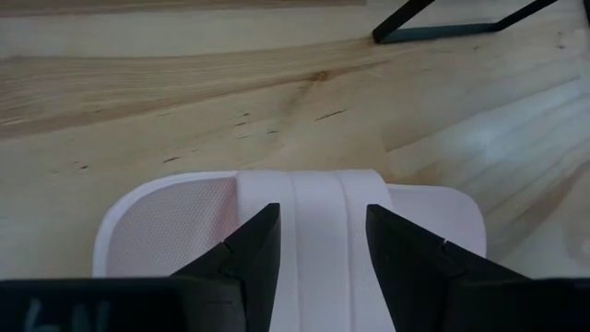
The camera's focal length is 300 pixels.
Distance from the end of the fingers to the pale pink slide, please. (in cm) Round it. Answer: 7
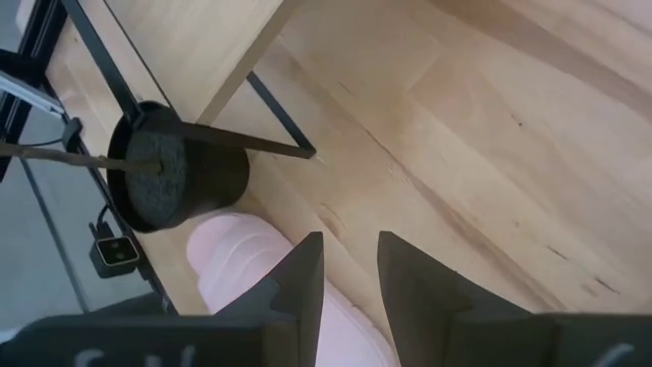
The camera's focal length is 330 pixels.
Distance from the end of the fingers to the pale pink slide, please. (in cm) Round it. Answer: 23
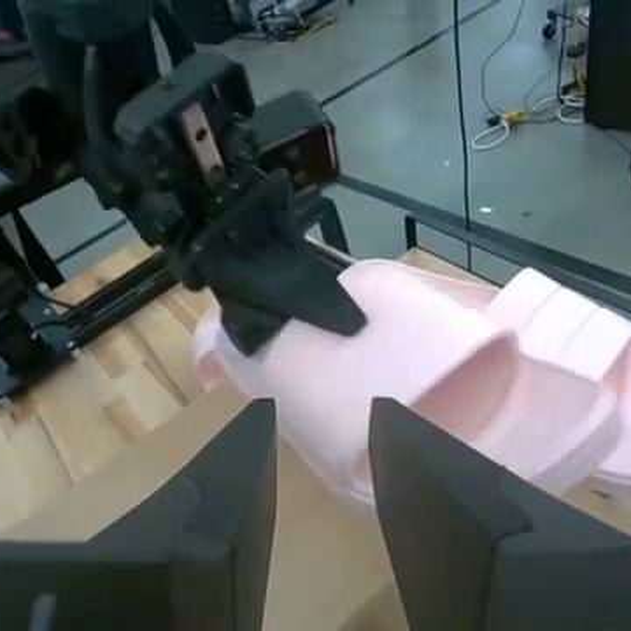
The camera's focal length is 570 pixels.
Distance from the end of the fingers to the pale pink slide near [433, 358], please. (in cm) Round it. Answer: 12
